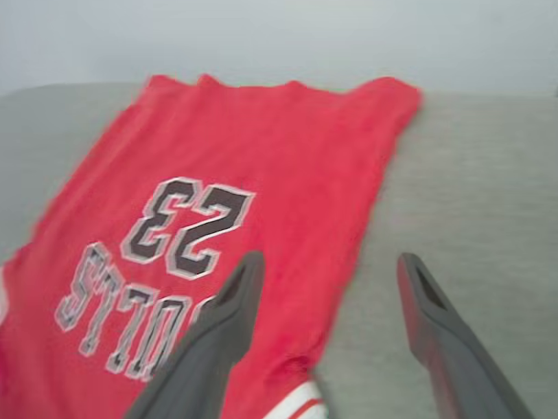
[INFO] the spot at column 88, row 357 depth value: 280 mm
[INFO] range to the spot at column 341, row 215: 257 mm
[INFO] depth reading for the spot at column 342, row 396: 206 mm
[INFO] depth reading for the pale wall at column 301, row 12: 497 mm
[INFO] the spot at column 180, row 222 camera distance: 307 mm
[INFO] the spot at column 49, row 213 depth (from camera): 371 mm
